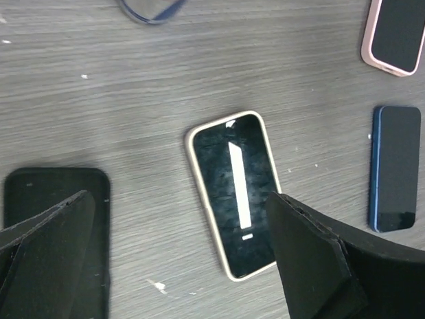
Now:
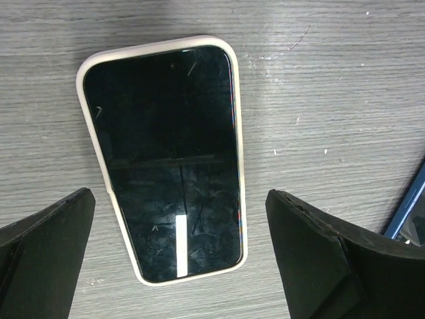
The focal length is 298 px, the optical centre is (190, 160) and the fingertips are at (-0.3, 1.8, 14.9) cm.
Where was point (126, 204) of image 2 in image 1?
[218, 215]
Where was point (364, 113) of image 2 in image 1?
[329, 139]
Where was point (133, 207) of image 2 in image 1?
[221, 217]
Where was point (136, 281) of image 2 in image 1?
[223, 286]
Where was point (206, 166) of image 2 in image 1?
[258, 181]
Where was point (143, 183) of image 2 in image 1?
[225, 198]
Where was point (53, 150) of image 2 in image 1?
[171, 188]
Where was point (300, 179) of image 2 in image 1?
[308, 186]
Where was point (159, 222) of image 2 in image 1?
[236, 225]
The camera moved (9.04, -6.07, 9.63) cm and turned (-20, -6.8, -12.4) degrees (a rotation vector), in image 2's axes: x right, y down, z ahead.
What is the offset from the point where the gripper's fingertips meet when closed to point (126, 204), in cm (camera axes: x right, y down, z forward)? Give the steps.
Same point in image 1: (218, 215)
Lens distortion: small
Without the rotation = (218, 215) rotated by (20, 6.8, 12.4) degrees = (253, 119)
Shift in x = 253 − 126 = 127 px
Pixels from centre = 253 − 190 = 63 px
Depth = (focal length × move right − pixels from centre × move ahead) / shift = (298 × 9.04 − 63 × 9.63) / 127 = (2693.92 − 606.69) / 127 = 2087.23 / 127 = 16.4 cm
Right of the camera = (x − centre x) × depth / focal length = (126 − 190) × 16.4 / 298 = -3.5 cm
Down from the camera = (y − centre y) × depth / focal length = (204 − 160) × 16.4 / 298 = 2.4 cm
From the fingertips = (right, down, depth) − fingertips = (-3.5, 2.4, 16.4) − (-0.3, 1.8, 14.9) = (-3.2, 0.6, 1.5) cm
Between the fingers? maybe
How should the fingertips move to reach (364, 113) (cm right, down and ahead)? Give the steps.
Same point in image 1: (329, 139)
Lens distortion: small
Without the rotation = (329, 139) rotated by (20, 6.8, 12.4) degrees = (401, 63)
Shift in y = 63 − 113 = -50 px
Pixels from centre = 63 − 160 = -97 px
Depth = (focal length × move down − pixels from centre × move ahead) / shift = (298 × (-6.07) − (-97) × 9.63) / (-50) = (-1808.86 − (-934.11)) / (-50) = -874.75 / (-50) = 17.5 cm
Right of the camera = (x − centre x) × depth / focal length = (364 − 190) × 17.5 / 298 = 10.2 cm
Down from the camera = (y − centre y) × depth / focal length = (113 − 160) × 17.5 / 298 = -2.8 cm
From the fingertips = (right, down, depth) − fingertips = (10.2, -2.8, 17.5) − (-0.3, 1.8, 14.9) = (10.5, -4.6, 2.6) cm
Between the fingers? no
